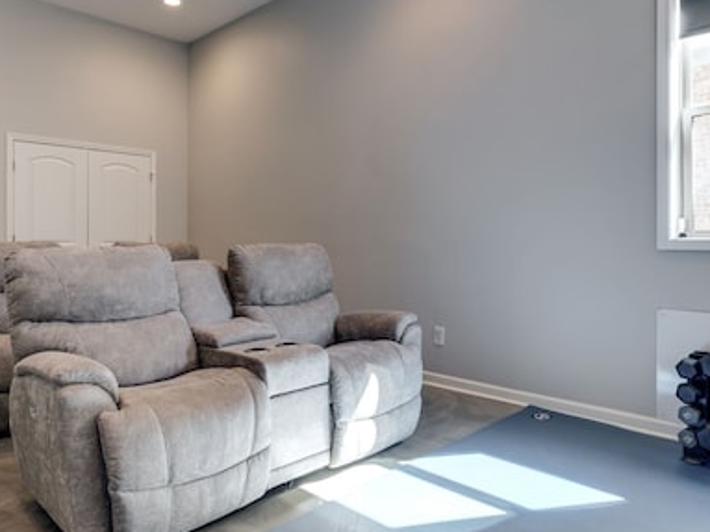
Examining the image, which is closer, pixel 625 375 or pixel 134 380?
pixel 134 380

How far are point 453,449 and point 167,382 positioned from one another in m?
1.44

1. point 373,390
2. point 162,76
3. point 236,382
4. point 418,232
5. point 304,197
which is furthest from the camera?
point 162,76

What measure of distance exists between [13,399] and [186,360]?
0.70 m

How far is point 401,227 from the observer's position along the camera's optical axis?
13.5ft

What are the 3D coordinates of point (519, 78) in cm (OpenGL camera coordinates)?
(101, 117, -347)

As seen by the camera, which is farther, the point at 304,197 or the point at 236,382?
the point at 304,197

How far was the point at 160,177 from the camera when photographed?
5.89 meters

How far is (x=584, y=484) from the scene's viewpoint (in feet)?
7.98

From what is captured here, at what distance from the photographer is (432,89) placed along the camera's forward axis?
3.89m

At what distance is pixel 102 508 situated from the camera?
5.68 ft

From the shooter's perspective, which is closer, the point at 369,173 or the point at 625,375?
the point at 625,375

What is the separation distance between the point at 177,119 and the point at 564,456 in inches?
202

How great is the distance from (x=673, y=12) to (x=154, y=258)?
291 centimetres

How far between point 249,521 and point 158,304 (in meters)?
1.05

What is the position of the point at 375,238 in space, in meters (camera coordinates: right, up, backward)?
(0.15, 0.22, -4.29)

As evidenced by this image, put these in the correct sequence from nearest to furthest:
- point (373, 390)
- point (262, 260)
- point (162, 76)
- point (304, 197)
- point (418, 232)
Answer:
1. point (373, 390)
2. point (262, 260)
3. point (418, 232)
4. point (304, 197)
5. point (162, 76)

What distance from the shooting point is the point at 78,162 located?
206 inches

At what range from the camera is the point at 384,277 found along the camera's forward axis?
424cm

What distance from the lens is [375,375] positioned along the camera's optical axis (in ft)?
8.66

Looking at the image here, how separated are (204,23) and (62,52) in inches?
56.4

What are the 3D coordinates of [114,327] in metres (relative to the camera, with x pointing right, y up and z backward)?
(-1.05, -0.26, -2.32)

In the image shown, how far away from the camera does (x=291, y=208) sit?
4925 millimetres
